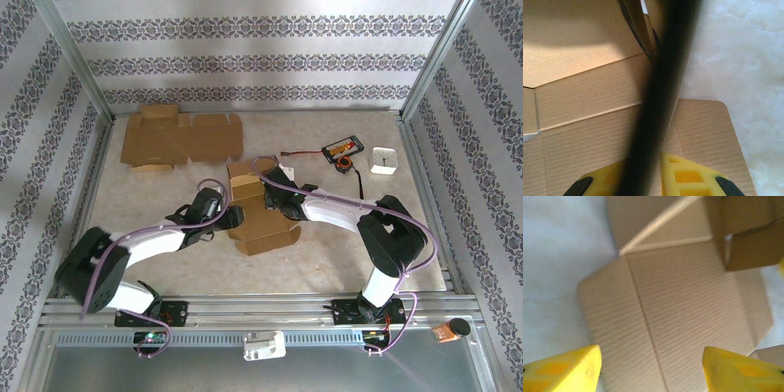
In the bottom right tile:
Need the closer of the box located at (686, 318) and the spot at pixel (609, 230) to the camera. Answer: spot at pixel (609, 230)
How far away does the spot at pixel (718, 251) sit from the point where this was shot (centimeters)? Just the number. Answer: 20.1
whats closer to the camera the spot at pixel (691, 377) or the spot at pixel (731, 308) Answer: spot at pixel (691, 377)
